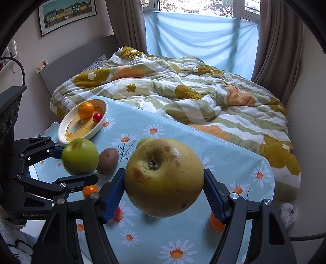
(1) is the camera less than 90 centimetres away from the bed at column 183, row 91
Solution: Yes
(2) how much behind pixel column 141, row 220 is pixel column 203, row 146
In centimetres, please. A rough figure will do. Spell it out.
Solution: Nine centimetres
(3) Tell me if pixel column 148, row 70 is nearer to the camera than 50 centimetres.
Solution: No
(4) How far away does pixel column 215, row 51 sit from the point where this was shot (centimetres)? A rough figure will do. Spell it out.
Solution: One hundred three centimetres
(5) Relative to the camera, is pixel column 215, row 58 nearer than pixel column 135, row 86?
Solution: No
